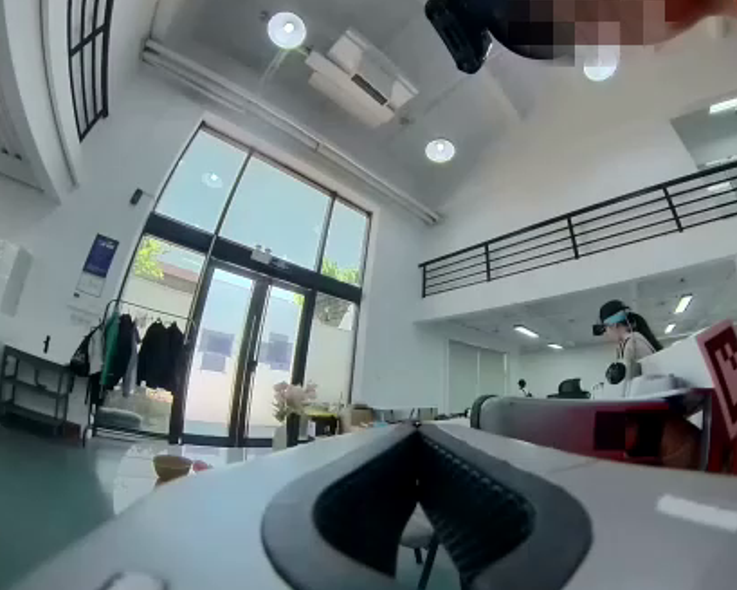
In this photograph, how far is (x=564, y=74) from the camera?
337.1 cm

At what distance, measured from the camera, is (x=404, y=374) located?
492.9cm

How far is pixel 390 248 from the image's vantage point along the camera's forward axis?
5337 millimetres

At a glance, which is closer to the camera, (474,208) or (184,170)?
(184,170)

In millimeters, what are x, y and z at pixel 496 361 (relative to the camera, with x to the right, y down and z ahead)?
(3638, 1961, 7173)

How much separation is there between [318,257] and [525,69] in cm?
510.9

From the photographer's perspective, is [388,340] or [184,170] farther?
[388,340]

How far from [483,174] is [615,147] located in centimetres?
254.8

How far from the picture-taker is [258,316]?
3.87 m

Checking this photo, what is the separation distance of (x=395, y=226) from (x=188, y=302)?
3942 mm

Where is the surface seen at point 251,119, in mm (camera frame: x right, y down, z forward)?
(-1973, -2785, 3907)

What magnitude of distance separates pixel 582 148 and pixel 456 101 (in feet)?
8.02

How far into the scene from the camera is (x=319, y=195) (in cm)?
499.8

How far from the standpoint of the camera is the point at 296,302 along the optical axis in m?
4.29

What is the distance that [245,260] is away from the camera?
3.85 meters

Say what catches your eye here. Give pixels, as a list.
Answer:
- distant bowl (172, 464)

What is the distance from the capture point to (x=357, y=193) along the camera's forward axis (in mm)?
5040
